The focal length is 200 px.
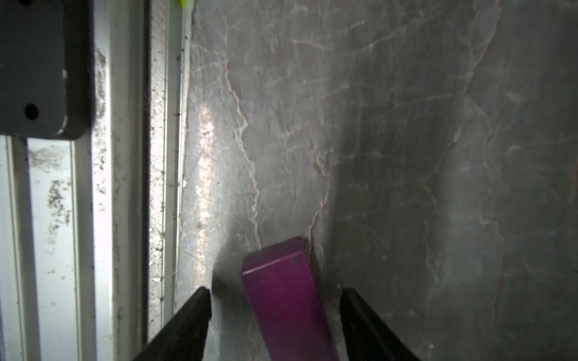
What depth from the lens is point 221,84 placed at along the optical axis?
0.089m

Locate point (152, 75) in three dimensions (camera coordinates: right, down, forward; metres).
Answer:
(-0.062, -0.048, 0.098)

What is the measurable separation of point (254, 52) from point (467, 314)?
155 mm

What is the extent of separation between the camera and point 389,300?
100 millimetres

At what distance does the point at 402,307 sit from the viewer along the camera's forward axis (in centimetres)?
10.1

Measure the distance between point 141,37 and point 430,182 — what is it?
0.153 meters

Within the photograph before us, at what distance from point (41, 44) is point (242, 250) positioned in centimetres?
11.3

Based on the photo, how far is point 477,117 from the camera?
3.54 inches

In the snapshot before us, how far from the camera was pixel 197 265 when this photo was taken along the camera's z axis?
99mm

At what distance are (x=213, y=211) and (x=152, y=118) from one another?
5.4 cm

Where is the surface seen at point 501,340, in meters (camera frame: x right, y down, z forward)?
(0.112, 0.075, 0.102)

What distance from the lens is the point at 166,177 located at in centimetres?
10.3

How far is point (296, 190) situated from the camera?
94 mm

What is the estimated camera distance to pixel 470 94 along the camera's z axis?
8.9 centimetres

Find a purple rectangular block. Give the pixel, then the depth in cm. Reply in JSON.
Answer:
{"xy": [287, 300], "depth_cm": 8.6}

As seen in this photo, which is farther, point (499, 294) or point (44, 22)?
point (499, 294)
